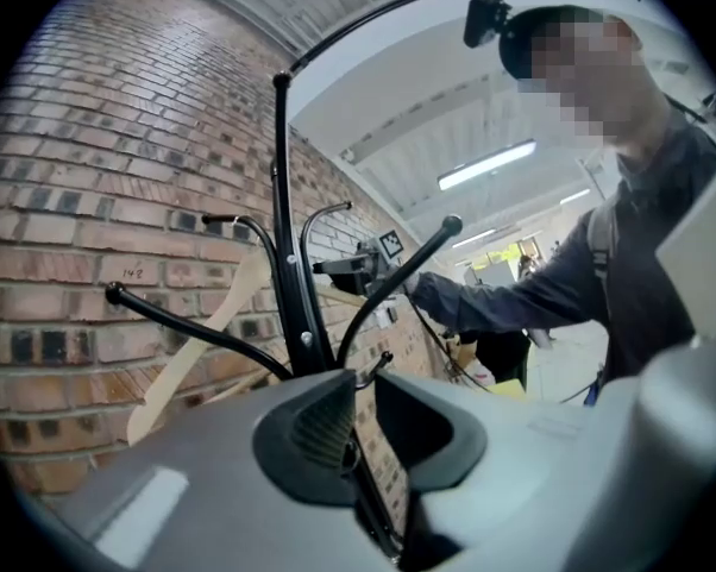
I want to know how far the spot at pixel column 387, row 163 is from the camera.
a. 2.90 m
b. 1.71 m
c. 4.91 m
Answer: b
Which is farther from the spot the photo was taken from, the spot at pixel column 355, row 146 or the spot at pixel column 239, row 378?
a. the spot at pixel column 355, row 146
b. the spot at pixel column 239, row 378
Answer: a
From this vantage point, how far off is the spot at pixel column 402, row 142?
a. 1.28 m
b. 0.73 m
Answer: a
